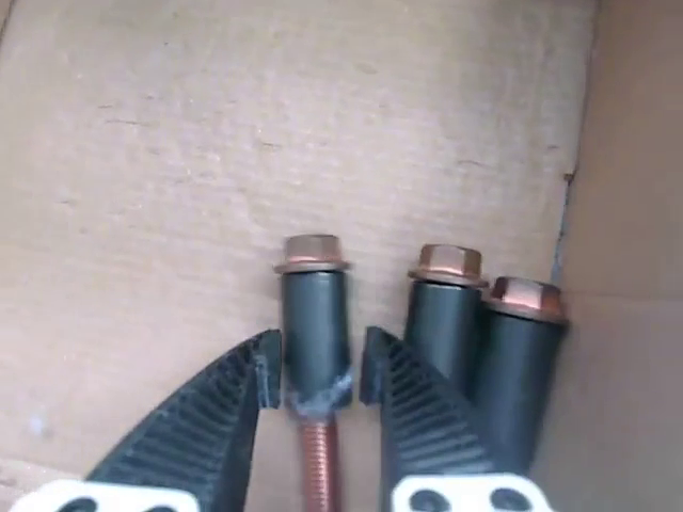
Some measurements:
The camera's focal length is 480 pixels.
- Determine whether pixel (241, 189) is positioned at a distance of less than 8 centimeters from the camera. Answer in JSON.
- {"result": false}
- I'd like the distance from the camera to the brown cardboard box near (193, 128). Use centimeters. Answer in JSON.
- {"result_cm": 15.9}
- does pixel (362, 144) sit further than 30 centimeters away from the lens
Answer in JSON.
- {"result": false}
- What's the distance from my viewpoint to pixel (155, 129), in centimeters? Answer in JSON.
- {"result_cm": 16.0}
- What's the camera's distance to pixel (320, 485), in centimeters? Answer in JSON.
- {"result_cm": 13.4}
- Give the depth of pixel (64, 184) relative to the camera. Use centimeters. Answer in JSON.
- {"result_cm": 16.1}
